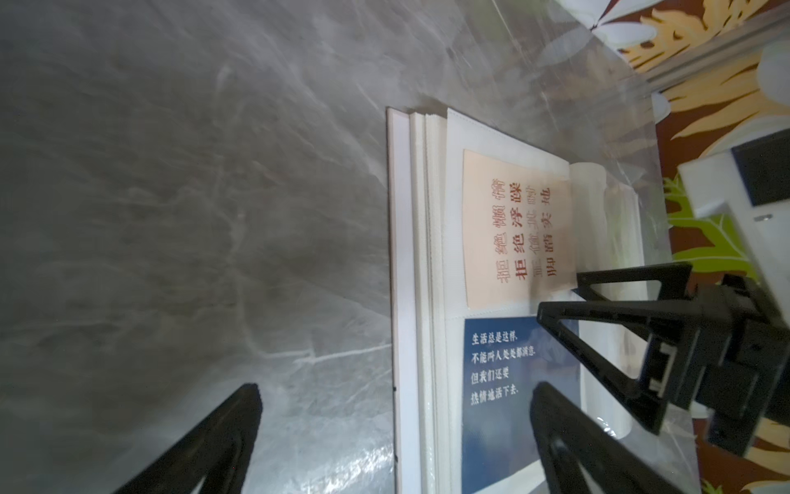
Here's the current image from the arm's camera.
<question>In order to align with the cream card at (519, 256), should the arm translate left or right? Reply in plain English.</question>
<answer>It's right for the cream card.</answer>
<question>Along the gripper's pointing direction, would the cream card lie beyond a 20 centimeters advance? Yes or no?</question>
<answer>no</answer>
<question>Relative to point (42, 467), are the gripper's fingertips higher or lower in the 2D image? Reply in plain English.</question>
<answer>The gripper's fingertips are higher in the 2D image.</answer>
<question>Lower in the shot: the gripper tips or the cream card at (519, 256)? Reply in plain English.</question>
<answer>In the shot, the gripper tips appear lower than the cream card at (519, 256).</answer>
